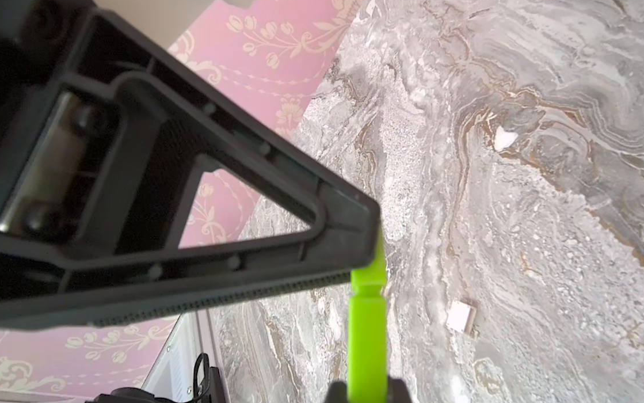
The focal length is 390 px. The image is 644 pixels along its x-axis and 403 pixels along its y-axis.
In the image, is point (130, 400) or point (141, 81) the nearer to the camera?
point (141, 81)

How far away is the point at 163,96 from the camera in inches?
3.61

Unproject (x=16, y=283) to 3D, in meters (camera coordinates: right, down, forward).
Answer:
(-0.058, 0.014, 0.083)

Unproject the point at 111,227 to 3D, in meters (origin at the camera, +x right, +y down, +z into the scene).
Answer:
(-0.047, 0.005, 0.094)

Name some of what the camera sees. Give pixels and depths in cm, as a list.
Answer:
- green usb drive (365, 323): 9.0 cm

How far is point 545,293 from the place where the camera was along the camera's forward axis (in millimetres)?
224

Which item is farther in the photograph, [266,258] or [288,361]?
[288,361]

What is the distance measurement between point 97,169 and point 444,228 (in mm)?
261

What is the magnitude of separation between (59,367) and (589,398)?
0.78 meters

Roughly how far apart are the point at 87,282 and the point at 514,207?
0.25 m

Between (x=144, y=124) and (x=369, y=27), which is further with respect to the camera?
(x=369, y=27)

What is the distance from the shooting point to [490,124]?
30.1 centimetres

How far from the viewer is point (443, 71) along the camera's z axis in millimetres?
370

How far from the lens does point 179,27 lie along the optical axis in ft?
0.45

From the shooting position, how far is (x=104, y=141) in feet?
0.31

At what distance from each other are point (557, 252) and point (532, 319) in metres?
0.04

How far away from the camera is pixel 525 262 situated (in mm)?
241

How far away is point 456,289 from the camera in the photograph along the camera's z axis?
0.910 feet
